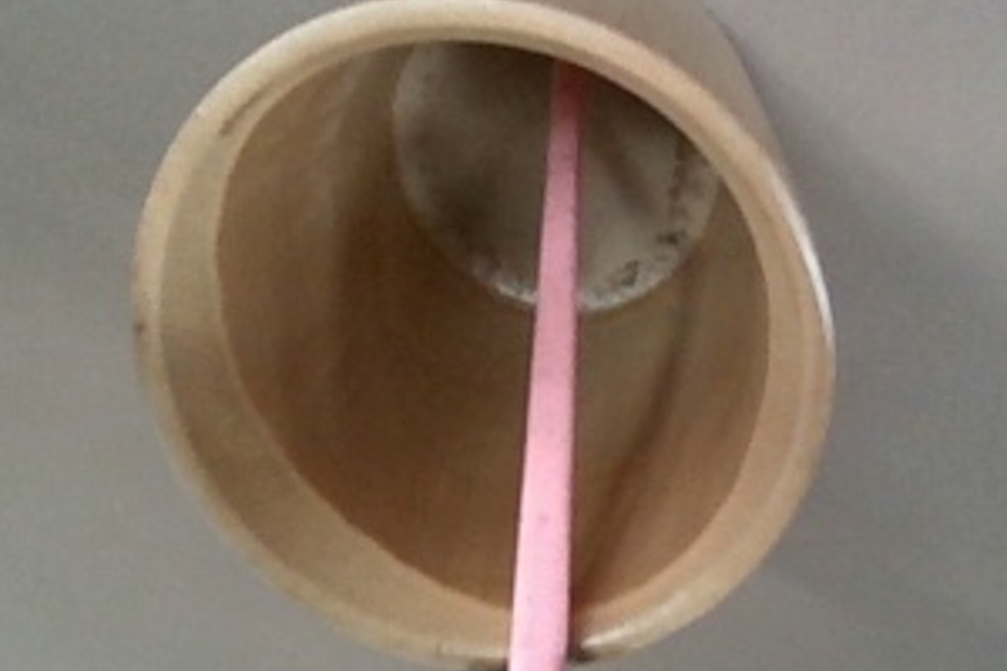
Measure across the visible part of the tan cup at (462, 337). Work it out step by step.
Actual size ≈ 7.7 cm
Opposite edges: (172, 443), (800, 216)
Size in pixels = √((800 − 172)² + (443 − 216)²) = 668 px
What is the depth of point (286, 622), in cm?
30.6
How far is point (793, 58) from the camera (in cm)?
26.3
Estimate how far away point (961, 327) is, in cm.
27.9
